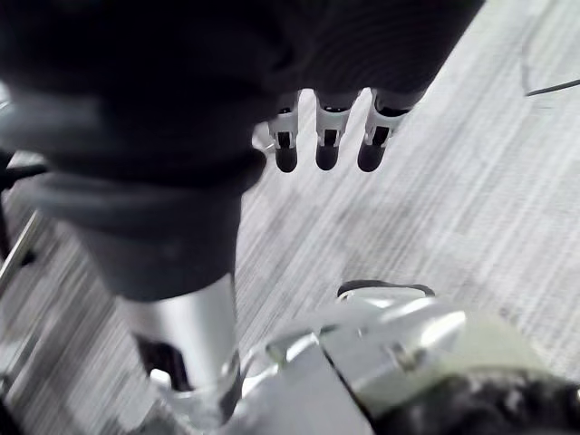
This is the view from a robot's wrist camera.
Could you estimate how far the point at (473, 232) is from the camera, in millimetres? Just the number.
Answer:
565
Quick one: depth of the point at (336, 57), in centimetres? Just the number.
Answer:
6.5
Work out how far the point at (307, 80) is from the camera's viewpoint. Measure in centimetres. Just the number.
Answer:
6.9
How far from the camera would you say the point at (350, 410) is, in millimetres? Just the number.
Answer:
140
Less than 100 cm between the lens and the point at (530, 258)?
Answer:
Yes
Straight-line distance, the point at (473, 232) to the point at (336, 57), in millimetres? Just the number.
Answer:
630
